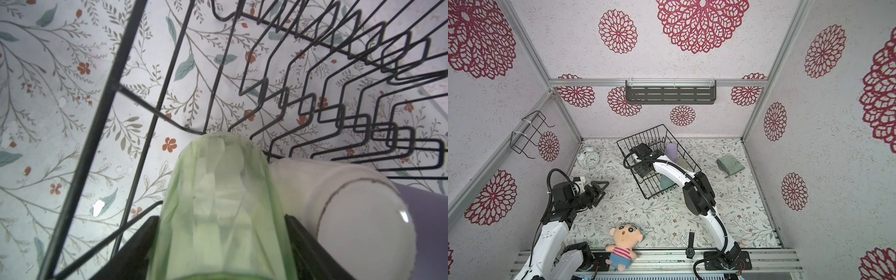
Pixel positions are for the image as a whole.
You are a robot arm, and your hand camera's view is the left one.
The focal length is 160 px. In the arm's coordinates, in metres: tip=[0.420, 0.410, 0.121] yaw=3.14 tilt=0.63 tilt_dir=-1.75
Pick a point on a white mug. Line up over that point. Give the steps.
White mug: at (351, 210)
Where the gripper would land: (211, 193)
Offset right in the image ≈ 0.076 m
Offset up in the image ≈ 0.009 m (measured parallel to the ground, though from here the point appears below the landing spot)
Image right, in the arm's axes = (cos(yaw), sin(yaw)) = (cos(3.14), sin(3.14)) = (-1.000, 0.002)
Image up, in the arm's axes = (-sin(yaw), cos(yaw)) = (-0.002, -1.000)
Move = offset right × image right + offset up × image up = 0.076 × (-1.000, 0.002) + 0.009 × (-0.002, -1.000) = (-0.076, -0.009) m
Goal = tip + move = (0.420, 0.410) + (-0.076, -0.009) = (0.344, 0.401) m
Length of the move = √((-0.076)² + (-0.009)²) = 0.077 m
Lined up before moving (within 0.02 m)? 0.077 ≥ 0.02, so no
